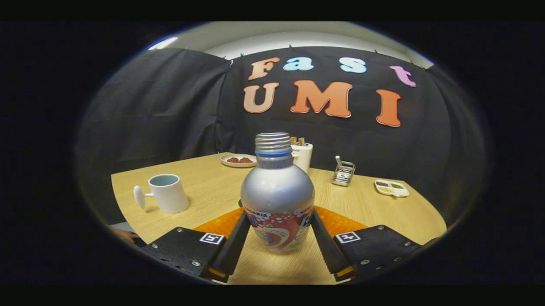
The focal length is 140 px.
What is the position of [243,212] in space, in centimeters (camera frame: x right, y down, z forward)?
(-3.0, 6.8, 12.8)

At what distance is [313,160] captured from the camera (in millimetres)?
873

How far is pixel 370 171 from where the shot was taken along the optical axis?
0.720 m

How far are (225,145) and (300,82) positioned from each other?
2.555ft

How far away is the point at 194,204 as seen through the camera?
0.945 ft

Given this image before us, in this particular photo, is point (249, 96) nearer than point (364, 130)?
No

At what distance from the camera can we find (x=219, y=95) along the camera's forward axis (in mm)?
1019

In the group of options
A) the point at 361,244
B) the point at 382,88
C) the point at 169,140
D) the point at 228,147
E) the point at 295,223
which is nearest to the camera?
the point at 361,244

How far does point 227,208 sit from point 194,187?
0.547ft

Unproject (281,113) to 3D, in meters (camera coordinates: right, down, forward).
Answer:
(0.056, -0.304, 0.907)

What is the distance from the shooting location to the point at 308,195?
0.105m

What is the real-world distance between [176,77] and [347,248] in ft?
3.841

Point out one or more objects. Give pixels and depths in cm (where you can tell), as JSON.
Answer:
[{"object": "white divided dish", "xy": [391, 188], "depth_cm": 43.5}, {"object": "wire rack", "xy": [343, 173]}, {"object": "silver bottle", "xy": [278, 192], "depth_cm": 9.8}, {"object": "wooden table", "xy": [211, 187], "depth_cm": 40.3}, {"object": "white holder", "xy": [303, 155], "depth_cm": 53.3}, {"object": "orange coaster", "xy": [341, 223], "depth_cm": 9.6}]

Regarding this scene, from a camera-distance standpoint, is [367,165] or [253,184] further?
[367,165]

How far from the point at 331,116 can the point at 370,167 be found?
1.419 ft

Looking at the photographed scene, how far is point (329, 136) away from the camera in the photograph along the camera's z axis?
0.798 m

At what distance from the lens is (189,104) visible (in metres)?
0.834

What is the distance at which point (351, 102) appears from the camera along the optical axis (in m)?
0.696
